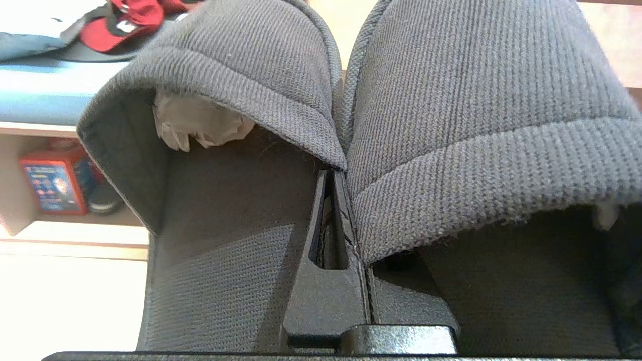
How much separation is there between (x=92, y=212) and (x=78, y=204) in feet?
0.141

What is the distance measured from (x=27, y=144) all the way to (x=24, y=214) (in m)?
0.203

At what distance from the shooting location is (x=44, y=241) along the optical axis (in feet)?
3.048

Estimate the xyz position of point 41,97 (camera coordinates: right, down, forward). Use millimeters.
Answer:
(-606, -189, 711)

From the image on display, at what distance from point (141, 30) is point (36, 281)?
29.50 inches

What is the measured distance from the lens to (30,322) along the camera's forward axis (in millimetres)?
806

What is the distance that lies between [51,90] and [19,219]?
462mm

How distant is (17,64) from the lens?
781 millimetres

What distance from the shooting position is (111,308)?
0.842m

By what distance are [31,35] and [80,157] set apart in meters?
0.350

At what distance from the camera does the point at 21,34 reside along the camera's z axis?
727 mm

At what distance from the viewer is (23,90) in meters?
0.710

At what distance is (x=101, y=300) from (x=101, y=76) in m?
0.570

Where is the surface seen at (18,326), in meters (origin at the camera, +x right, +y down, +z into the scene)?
(-0.729, 0.346, 0.796)

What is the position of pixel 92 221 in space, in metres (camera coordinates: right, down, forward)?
(-0.684, 0.114, 0.981)

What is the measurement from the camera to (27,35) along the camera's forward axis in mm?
727

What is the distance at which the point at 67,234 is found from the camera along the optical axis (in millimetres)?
941

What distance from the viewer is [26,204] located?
3.104 ft
